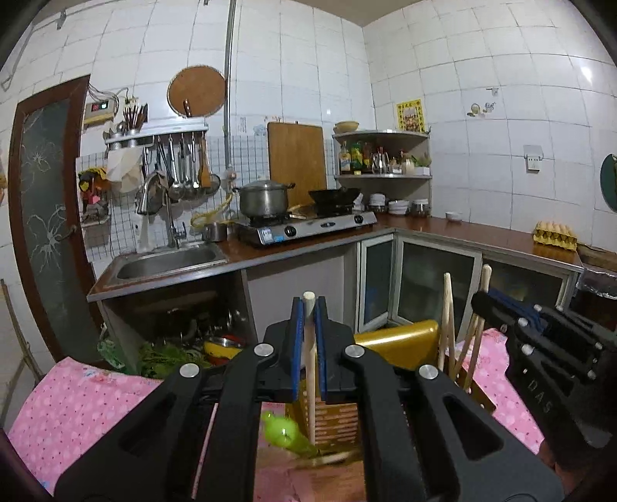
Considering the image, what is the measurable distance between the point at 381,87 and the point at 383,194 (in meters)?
1.007

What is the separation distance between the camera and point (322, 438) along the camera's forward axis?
187mm

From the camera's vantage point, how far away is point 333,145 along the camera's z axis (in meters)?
1.679

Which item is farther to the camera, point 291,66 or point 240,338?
point 291,66

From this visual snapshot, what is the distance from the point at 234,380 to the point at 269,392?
12mm

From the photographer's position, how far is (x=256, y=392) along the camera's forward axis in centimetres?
6.2

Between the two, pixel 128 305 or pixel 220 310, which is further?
pixel 220 310

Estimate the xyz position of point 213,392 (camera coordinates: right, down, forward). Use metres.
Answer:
(-0.031, 0.047, 0.062)

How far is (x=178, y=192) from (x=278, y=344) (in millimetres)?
1185

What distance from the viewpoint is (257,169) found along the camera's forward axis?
139.6 cm

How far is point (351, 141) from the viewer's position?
64.54 inches

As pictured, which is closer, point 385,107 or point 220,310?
point 220,310

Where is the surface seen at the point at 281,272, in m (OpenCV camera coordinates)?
(-0.115, 0.113, 1.021)

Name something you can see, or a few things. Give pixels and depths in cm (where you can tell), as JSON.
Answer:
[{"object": "pink-covered bench", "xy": [77, 409]}, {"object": "green utensil", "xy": [285, 433], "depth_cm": 9.0}, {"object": "wooden stick", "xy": [309, 348], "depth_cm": 11.8}, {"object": "wooden holder", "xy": [336, 421], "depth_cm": 17.9}]

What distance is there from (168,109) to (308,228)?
104.5cm

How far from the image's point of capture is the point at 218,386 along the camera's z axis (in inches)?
2.56

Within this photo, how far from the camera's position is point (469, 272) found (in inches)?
38.10

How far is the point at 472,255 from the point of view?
0.932m
